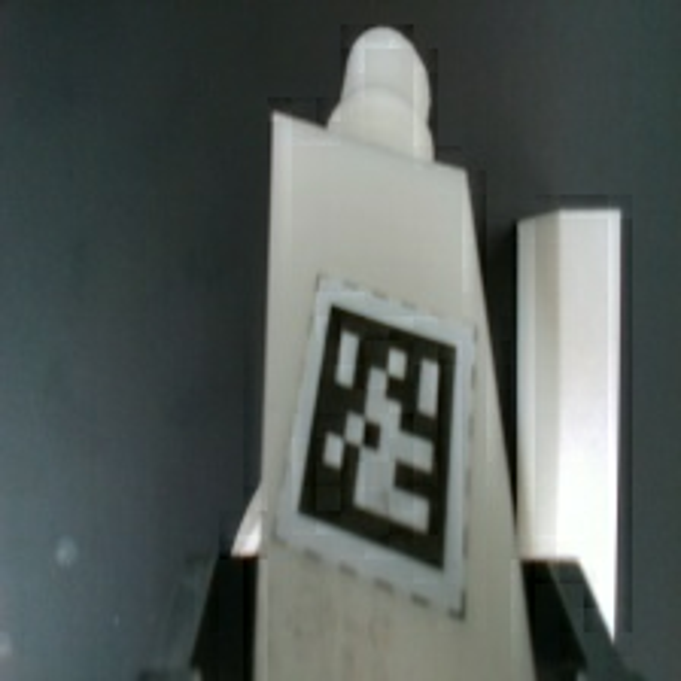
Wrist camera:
**For the log: distance between the surface at (262, 311) and the white block at (570, 320)?**
About 10.3 cm.

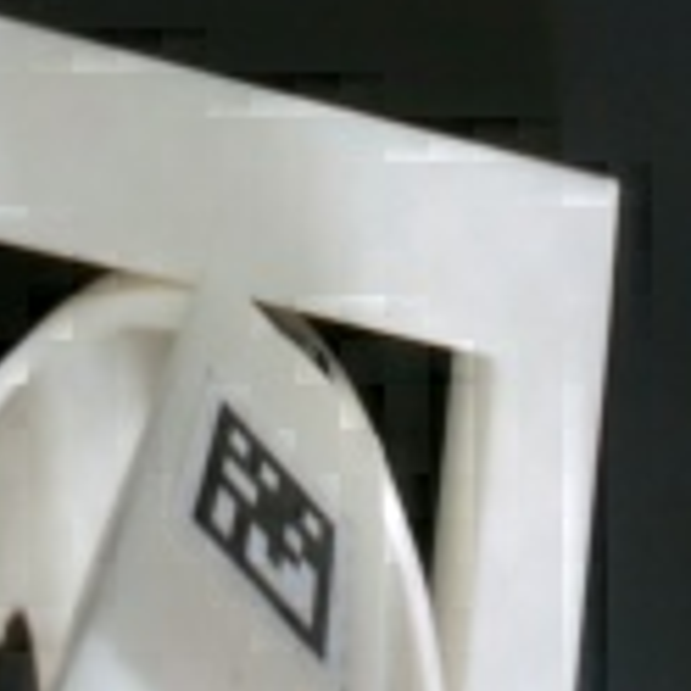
**For the log: distance between the white border rails at (220, 158) and the round white seat at (247, 576)?**
About 5.2 cm.

